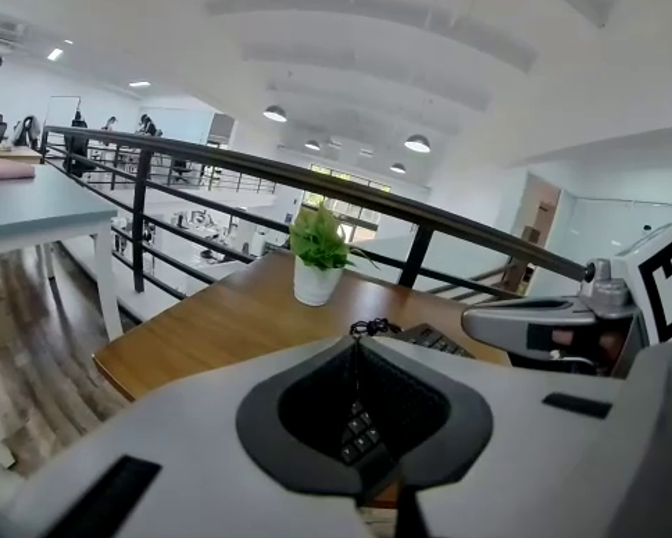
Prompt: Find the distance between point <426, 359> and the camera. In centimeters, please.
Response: 8.1

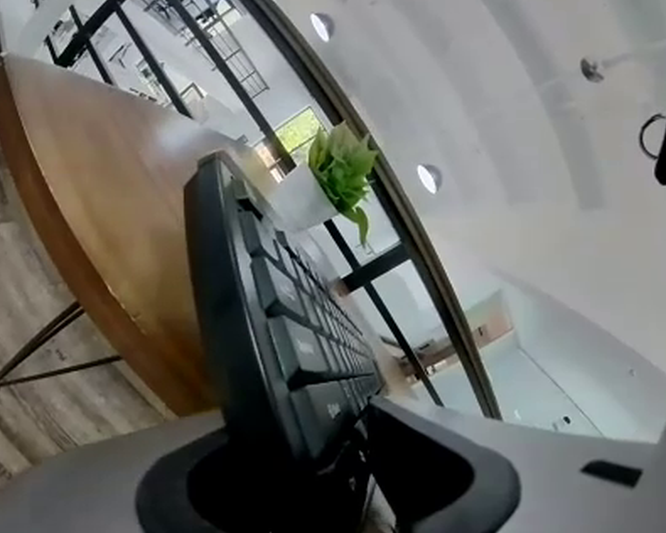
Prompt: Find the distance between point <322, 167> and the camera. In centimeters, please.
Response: 36.4

